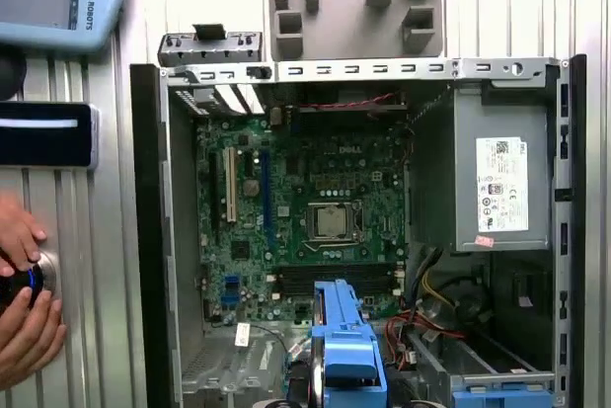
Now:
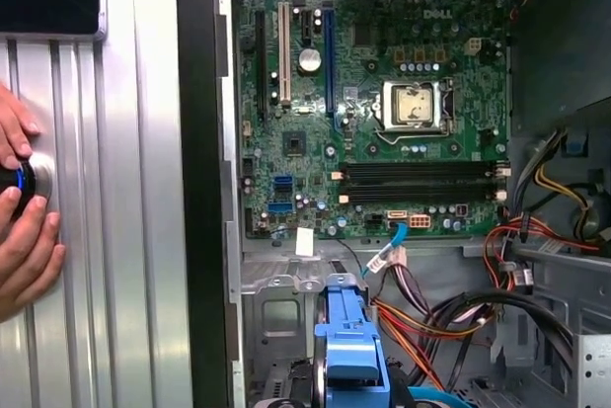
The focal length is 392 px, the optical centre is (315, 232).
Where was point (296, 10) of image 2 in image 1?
[240, 150]
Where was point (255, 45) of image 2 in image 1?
[208, 176]
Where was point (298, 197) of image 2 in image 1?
[243, 292]
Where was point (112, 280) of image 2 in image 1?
[102, 350]
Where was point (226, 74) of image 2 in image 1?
[169, 255]
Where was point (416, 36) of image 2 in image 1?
[333, 167]
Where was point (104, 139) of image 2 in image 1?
[95, 244]
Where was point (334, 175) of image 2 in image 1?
[268, 278]
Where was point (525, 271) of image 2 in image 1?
[410, 353]
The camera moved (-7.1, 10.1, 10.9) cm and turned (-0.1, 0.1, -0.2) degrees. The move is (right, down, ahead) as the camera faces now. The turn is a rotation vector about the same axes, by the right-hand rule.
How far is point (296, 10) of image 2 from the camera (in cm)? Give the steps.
In image 1: (240, 150)
Lens distortion: small
With the camera's turn undone = (240, 150) rotated by (0.1, -0.1, 0.2) degrees = (240, 149)
Disparity in y = 149 - 10 = 139 px
Pixels from centre = 149 - 232 = -83 px
Depth = (focal length * move down - pixels from centre * move ahead) / disparity = (392 * 10.1 - (-83) * 10.9) / 139 = (3959.2 - (-904.7)) / 139 = 4863.9 / 139 = 35.0 cm
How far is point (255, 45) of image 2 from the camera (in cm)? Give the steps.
In image 1: (208, 176)
Lens distortion: small
With the camera's turn undone = (208, 176) rotated by (0.1, -0.1, 0.2) degrees = (207, 175)
Disparity in y = 175 - 45 = 130 px
Pixels from centre = 175 - 232 = -57 px
Depth = (focal length * move down - pixels from centre * move ahead) / disparity = (392 * 10.1 - (-57) * 10.9) / 130 = (3959.2 - (-621.3)) / 130 = 4580.5 / 130 = 35.2 cm
